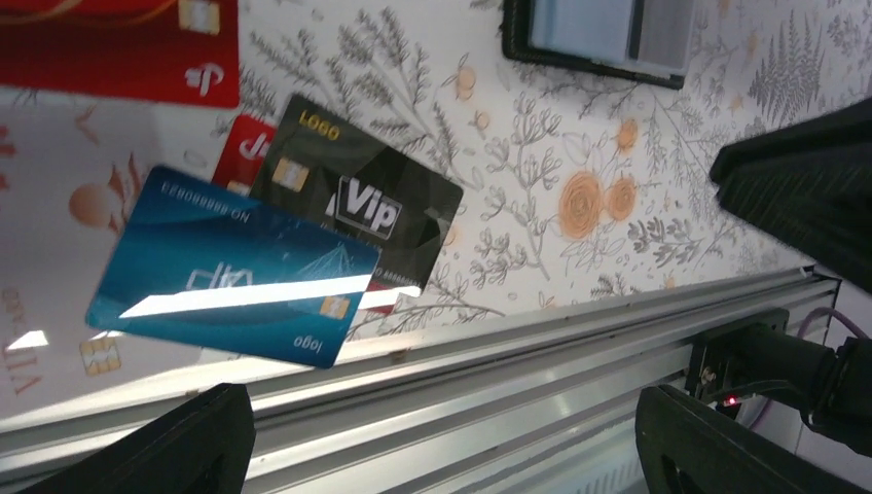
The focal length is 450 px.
The depth of the red card at (240, 144) is 147 mm.
In this image, the depth of the black VIP card at (354, 202) is roughly 174 mm.
The length of the blue card at (231, 268) is about 85 mm.
Depth-wise, of the metal rail at (494, 381) and the blue card at (231, 268), the nearer is the blue card.
The real-world width of the blue card at (231, 268) is close to 53 mm.
